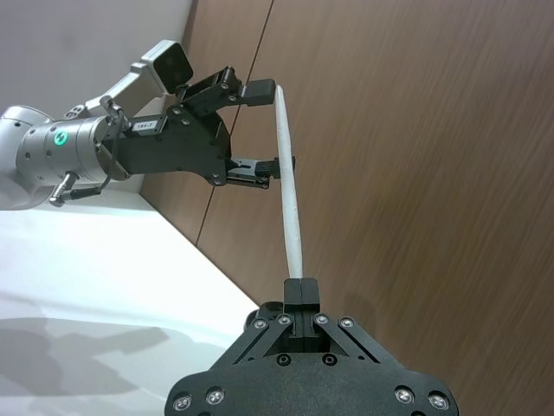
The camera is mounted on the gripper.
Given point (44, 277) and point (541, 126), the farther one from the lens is point (44, 277).
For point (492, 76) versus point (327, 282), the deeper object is point (327, 282).
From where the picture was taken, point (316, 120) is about 56.1 cm away.
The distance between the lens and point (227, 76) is 21.7 cm.
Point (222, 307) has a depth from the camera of 57.0 cm.
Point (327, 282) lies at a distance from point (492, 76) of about 33.9 cm.
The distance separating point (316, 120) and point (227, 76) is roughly 36.2 cm.
